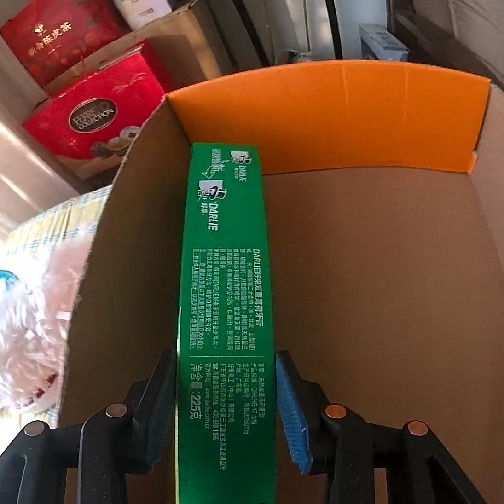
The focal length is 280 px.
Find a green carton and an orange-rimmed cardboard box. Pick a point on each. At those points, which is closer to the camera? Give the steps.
Green carton: pixel (225, 415), depth ~ 10.9 cm
Orange-rimmed cardboard box: pixel (435, 255), depth ~ 15.2 cm
Comparison: 10.9 < 15.2
Closer to the camera: green carton
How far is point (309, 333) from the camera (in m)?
0.17
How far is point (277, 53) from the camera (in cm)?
63.9
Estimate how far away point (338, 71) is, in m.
0.13
